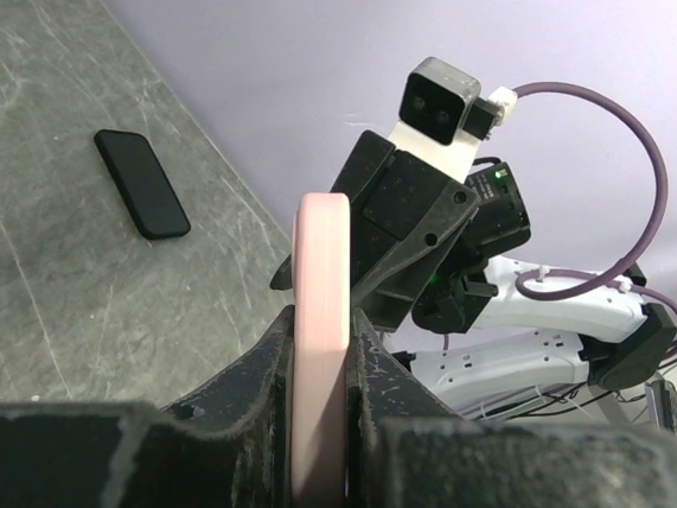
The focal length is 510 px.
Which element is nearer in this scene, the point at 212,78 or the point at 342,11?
the point at 342,11

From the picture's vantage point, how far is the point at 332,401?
10.4 centimetres

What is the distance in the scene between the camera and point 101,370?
0.474 m

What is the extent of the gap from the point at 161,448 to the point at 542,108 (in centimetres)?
79.3

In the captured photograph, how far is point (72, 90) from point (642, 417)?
98.3 cm

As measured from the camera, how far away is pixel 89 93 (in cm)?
65.6

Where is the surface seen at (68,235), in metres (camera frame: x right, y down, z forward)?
(-0.274, -0.019, 0.523)

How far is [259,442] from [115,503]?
3.5cm

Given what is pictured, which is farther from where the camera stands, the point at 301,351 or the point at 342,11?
the point at 342,11

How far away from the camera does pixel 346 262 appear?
0.112m

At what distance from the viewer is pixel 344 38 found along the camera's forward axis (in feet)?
2.503

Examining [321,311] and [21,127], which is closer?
[321,311]

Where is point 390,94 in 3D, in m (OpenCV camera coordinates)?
(0.080, -0.242, 0.777)

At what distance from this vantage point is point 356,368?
0.327 feet

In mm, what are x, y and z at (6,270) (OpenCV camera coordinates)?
(-292, 14, 454)

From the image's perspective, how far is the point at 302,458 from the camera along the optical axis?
0.101 meters

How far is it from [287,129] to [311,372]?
77.6 centimetres

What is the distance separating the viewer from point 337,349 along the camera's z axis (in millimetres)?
107

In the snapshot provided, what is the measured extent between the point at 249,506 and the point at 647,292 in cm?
56.1

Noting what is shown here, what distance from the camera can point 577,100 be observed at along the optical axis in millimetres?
719

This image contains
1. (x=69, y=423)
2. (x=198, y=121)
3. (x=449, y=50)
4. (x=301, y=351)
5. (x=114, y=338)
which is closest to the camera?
(x=69, y=423)

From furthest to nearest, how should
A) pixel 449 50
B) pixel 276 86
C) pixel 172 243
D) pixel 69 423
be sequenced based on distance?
pixel 276 86
pixel 449 50
pixel 172 243
pixel 69 423

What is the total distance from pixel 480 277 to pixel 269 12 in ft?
1.822
